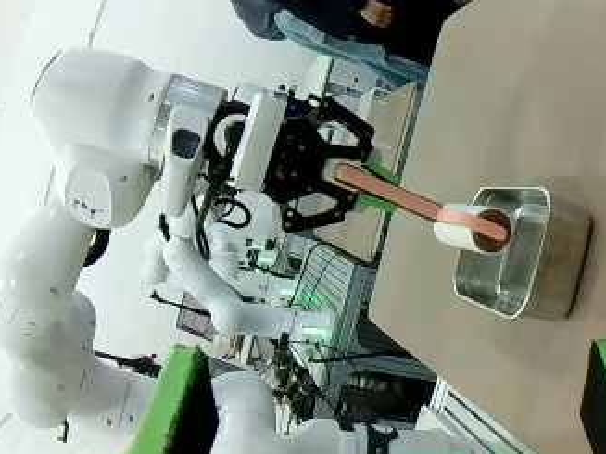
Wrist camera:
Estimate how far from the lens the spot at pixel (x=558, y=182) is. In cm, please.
66.6

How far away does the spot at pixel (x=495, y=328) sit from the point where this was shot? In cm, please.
72.8

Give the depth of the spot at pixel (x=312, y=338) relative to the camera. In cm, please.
215.0

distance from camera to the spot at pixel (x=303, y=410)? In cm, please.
218.8

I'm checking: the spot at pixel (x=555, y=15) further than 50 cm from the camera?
Yes

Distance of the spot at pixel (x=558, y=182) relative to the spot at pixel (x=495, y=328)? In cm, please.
18.1

